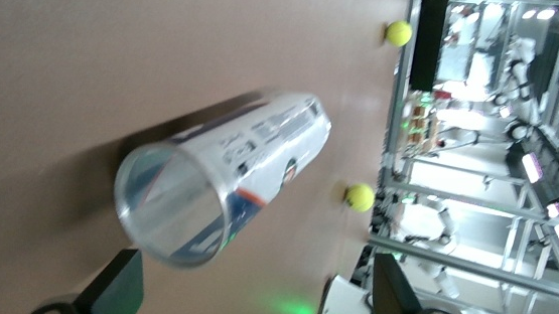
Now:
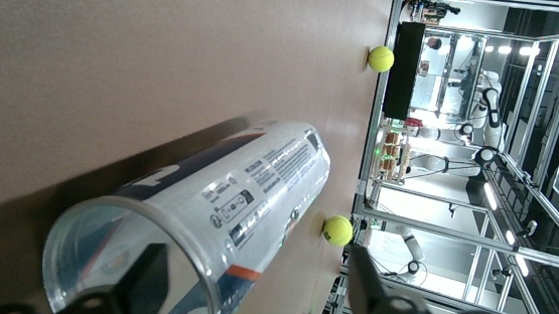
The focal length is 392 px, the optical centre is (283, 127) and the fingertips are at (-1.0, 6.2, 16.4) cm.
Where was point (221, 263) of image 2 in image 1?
[230, 186]
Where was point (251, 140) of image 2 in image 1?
[258, 107]
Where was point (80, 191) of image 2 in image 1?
[137, 142]
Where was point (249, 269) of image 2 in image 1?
[252, 195]
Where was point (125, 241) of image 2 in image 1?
[167, 181]
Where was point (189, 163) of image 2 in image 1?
[211, 123]
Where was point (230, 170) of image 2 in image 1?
[239, 127]
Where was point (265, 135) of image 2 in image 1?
[270, 103]
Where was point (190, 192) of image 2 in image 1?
[210, 140]
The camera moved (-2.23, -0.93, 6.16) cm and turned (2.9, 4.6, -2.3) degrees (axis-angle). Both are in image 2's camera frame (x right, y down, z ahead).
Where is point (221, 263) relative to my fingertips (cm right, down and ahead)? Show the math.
Match in image 1: (230, 186)
Lens distortion: small
Without the rotation = (230, 186) rotated by (-2.9, -4.6, 2.3) degrees = (194, 205)
Disparity in y = 205 - 263 = -58 px
Pixels from centre = 205 - 127 = 78 px
Depth = (focal length · move down - pixels from centre · move ahead) / disparity = (392 · (-0.93) - 78 · 6.16) / (-58) = (-364.56 - 480.48) / (-58) = -845.04 / (-58) = 14.6 cm
Right of the camera = (x - centre x) · depth / focal length = (221 - 283) · 14.6 / 392 = -2.3 cm
Down from the camera = (y - centre y) · depth / focal length = (263 - 127) · 14.6 / 392 = 5.1 cm
From the fingertips = (right, down, depth) - fingertips = (-2.3, 5.1, 14.6) - (-1.0, 6.2, 16.4) = (-1.3, -1.1, -1.8) cm
Between the fingers? maybe
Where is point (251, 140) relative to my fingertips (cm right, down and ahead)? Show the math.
Match in image 1: (258, 107)
Lens distortion: small
Without the rotation = (258, 107) rotated by (-2.9, -4.6, 2.3) degrees = (227, 125)
Disparity in x = 227 - 251 = -24 px
Pixels from centre = 227 - 283 = -56 px
Depth = (focal length · move right - pixels from centre · move ahead) / disparity = (392 · (-2.23) - (-56) · 6.16) / (-24) = (-874.16 - (-344.96)) / (-24) = -529.2 / (-24) = 22.1 cm
Right of the camera = (x - centre x) · depth / focal length = (251 - 283) · 22.1 / 392 = -1.8 cm
Down from the camera = (y - centre y) · depth / focal length = (140 - 127) · 22.1 / 392 = 0.7 cm
From the fingertips = (right, down, depth) - fingertips = (-1.8, 0.7, 22.1) - (-1.0, 6.2, 16.4) = (-0.8, -5.5, 5.7) cm
Between the fingers? no
